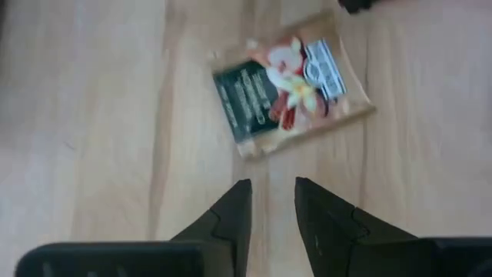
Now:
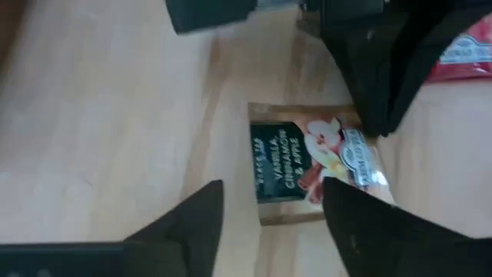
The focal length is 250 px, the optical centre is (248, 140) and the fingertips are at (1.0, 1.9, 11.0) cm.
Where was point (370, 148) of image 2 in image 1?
[335, 57]
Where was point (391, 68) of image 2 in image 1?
out of view
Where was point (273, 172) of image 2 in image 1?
[243, 112]
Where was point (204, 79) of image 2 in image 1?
[161, 40]
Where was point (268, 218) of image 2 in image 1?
[249, 154]
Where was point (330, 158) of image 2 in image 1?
[295, 82]
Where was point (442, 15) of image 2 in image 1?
out of view
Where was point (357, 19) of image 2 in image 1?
out of view
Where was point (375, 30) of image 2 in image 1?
out of view
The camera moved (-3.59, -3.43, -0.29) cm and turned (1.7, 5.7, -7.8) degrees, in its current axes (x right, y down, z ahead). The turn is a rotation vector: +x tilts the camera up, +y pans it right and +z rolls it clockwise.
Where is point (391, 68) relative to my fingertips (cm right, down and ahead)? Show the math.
In image 1: out of view, so can't triangulate
Depth by eye ≈ 12.3 cm
Right of the camera ≈ 7.2 cm
Down from the camera ≈ -3.6 cm
Offset = (right, down, depth) - fingertips = (7.2, -3.6, 12.3) - (1.0, 1.9, 11.0) = (6.2, -5.5, 1.3) cm
Would closing now pinch that exact spot? no
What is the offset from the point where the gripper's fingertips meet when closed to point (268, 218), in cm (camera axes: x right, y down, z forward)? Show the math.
In image 1: (249, 154)
Lens distortion: small
With the camera's turn undone = (249, 154) rotated by (-1.7, -5.7, 7.8) degrees = (222, 160)
Shift in y = 160 - 218 = -58 px
Pixels from centre = 160 - 140 = 20 px
Depth = (focal length * move down - pixels from centre * move ahead) / shift = (250 * (-3.43) - 20 * (-0.29)) / (-58) = (-857.5 - (-5.8)) / (-58) = -851.7 / (-58) = 14.7 cm
Right of the camera = (x - centre x) * depth / focal length = (268 - 248) * 14.7 / 250 = 1.2 cm
Down from the camera = (y - centre y) * depth / focal length = (218 - 140) * 14.7 / 250 = 4.6 cm
Offset = (right, down, depth) - fingertips = (1.2, 4.6, 14.7) - (1.0, 1.9, 11.0) = (0.2, 2.7, 3.7) cm
Would closing now pinch that exact spot? no
